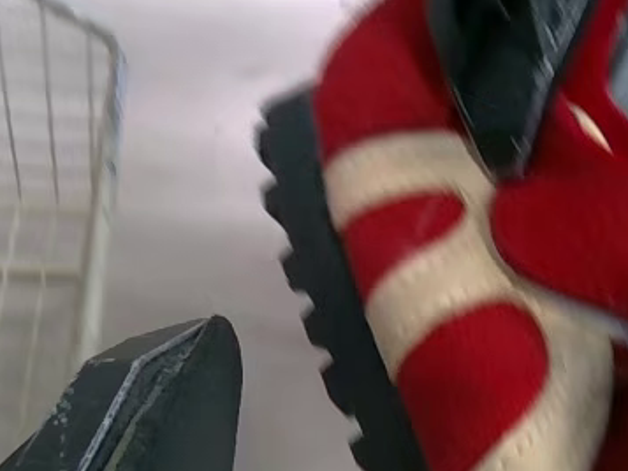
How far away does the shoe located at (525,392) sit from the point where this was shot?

approximately 8.7 centimeters

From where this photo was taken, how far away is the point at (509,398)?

approximately 8.6 centimeters

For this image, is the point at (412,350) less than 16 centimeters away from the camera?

yes

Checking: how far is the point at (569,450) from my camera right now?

approximately 8.4 centimeters

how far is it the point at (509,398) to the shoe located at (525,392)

approximately 0.2 centimeters

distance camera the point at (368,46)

approximately 11.7 centimeters

